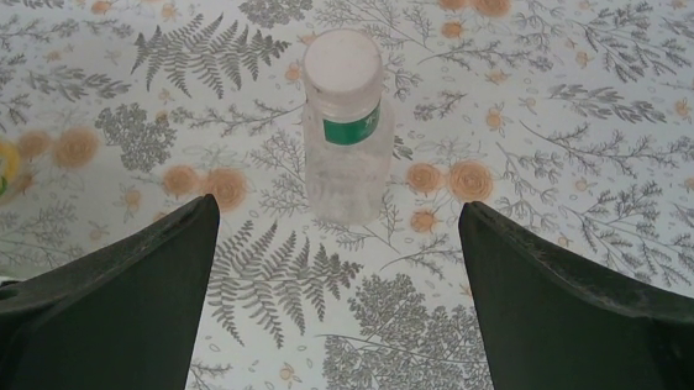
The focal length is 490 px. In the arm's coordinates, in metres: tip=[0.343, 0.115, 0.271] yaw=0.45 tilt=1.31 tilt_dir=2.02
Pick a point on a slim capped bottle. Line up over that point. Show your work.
Slim capped bottle: pixel (343, 142)
Spot straight below the gripper: (350, 312)
Offset right in the image ≈ -0.001 m
Offset up in the image ≈ 0.073 m
Image right, in the arm's axes = (cos(yaw), sin(yaw)) = (cos(0.45), sin(0.45)) = (0.900, 0.435)
Image up, in the arm's axes = (-sin(yaw), cos(yaw)) = (-0.435, 0.900)
Move = offset right * image right + offset up * image up = -0.001 * (0.900, 0.435) + 0.073 * (-0.435, 0.900) = (-0.033, 0.065) m
Goal = tip + move = (0.343, 0.115) + (-0.033, 0.065) = (0.310, 0.180) m
Length of the move = sqrt((-0.033)^2 + 0.065^2) = 0.073 m
Already lined up (within 0.02 m)? 0.073 >= 0.02, so no
